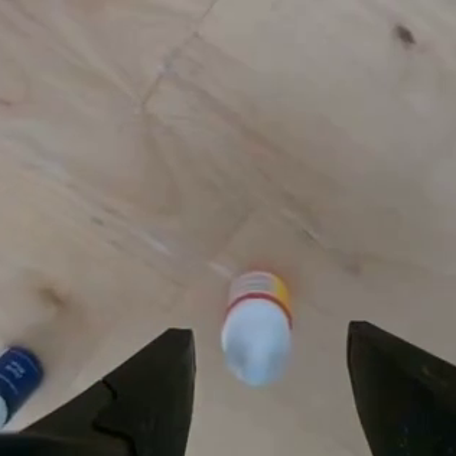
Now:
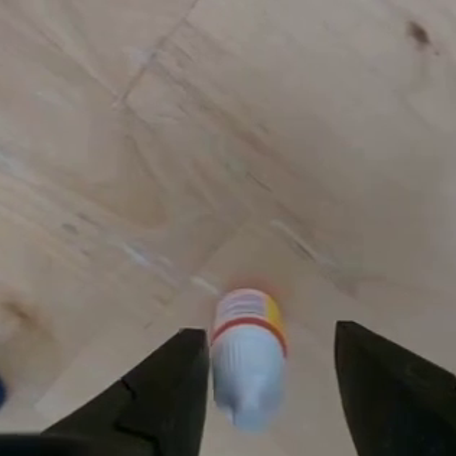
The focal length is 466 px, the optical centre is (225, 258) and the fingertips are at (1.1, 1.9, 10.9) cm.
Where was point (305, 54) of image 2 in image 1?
[304, 58]
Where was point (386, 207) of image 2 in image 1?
[383, 194]
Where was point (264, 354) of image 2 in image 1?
[272, 324]
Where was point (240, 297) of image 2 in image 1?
[250, 277]
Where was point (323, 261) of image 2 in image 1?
[328, 245]
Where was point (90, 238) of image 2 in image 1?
[115, 230]
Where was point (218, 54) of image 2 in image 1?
[227, 62]
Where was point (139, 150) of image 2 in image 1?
[158, 150]
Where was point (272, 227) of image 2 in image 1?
[280, 215]
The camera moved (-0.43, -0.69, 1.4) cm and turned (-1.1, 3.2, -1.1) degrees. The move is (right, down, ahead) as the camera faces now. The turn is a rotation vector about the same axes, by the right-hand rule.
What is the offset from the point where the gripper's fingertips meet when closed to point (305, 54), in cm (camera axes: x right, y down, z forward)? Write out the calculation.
In image 1: (304, 58)
Lens distortion: small
Corrected for the turn = (304, 58) rotated by (1.1, -3.2, 1.1) degrees = (282, 50)
Parallax in x = 282 − 305 = -23 px
Pixels from centre = 282 − 225 = 57 px
Depth = (focal length × move right − pixels from centre × move ahead) ÷ parallax = (466 × (-0.43) − 57 × 1.4) ÷ (-23) = (-200.38 − 79.8) ÷ (-23) = -280.18 ÷ (-23) = 12.2 cm
Right of the camera = (x − centre x) × depth ÷ focal length = (305 − 225) × 12.2 ÷ 466 = 2.1 cm
Down from the camera = (y − centre y) × depth ÷ focal length = (54 − 258) × 12.2 ÷ 466 = -5.3 cm
Offset = (right, down, depth) − fingertips = (2.1, -5.3, 12.2) − (1.1, 1.9, 10.9) = (1.0, -7.2, 1.3) cm
Is that point where the fingertips would close? no
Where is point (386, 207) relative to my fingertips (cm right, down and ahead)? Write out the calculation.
In image 1: (383, 194)
Lens distortion: small
Corrected for the turn = (383, 194) rotated by (1.1, -3.2, 1.1) degrees = (356, 189)
Parallax in x = 356 − 386 = -30 px
Pixels from centre = 356 − 225 = 131 px
Depth = (focal length × move right − pixels from centre × move ahead) ÷ parallax = (466 × (-0.43) − 131 × 1.4) ÷ (-30) = (-200.38 − 183.4) ÷ (-30) = -383.78 ÷ (-30) = 12.8 cm
Right of the camera = (x − centre x) × depth ÷ focal length = (386 − 225) × 12.8 ÷ 466 = 4.4 cm
Down from the camera = (y − centre y) × depth ÷ focal length = (207 − 258) × 12.8 ÷ 466 = -1.4 cm
Offset = (right, down, depth) − fingertips = (4.4, -1.4, 12.8) − (1.1, 1.9, 10.9) = (3.3, -3.3, 1.9) cm
Is that point where the fingertips would close? no
